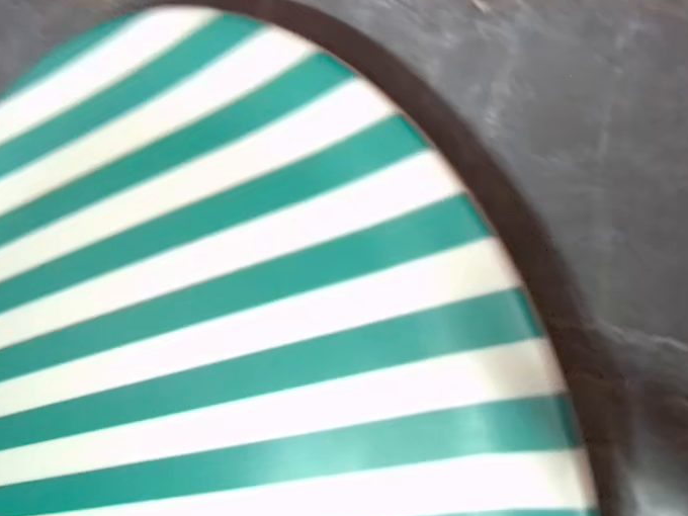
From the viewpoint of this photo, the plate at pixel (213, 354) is 7.2 in away.
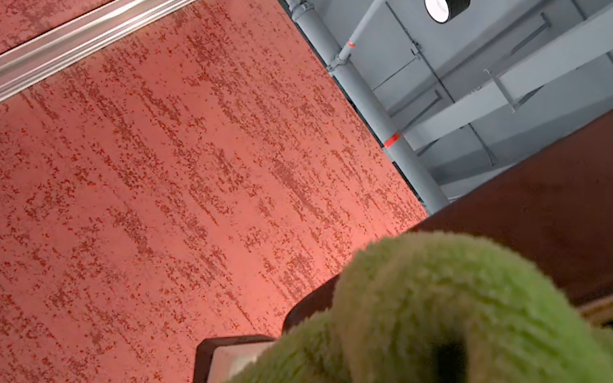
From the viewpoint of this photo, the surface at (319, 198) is 28.1 in away.
